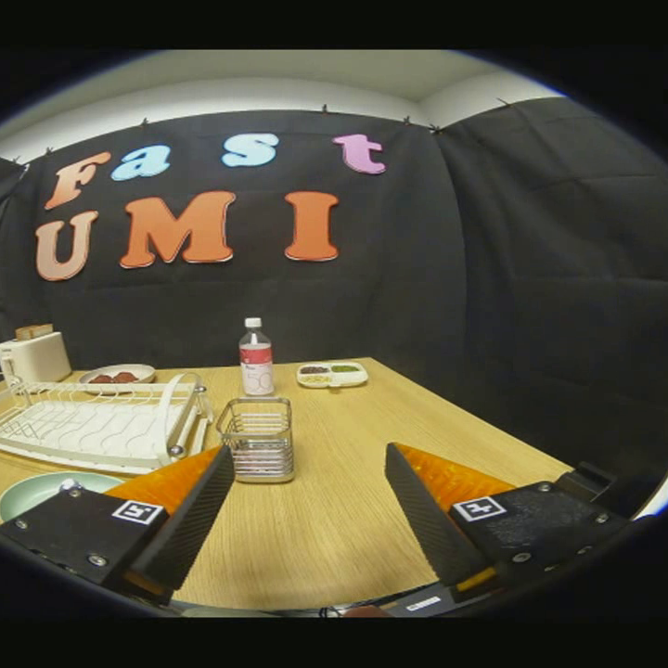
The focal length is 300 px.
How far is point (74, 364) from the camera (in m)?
0.811
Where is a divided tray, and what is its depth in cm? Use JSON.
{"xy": [332, 373], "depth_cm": 67.1}
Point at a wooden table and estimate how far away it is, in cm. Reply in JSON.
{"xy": [339, 520], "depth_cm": 23.1}
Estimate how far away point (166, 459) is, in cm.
26.6
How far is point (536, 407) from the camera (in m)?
0.636
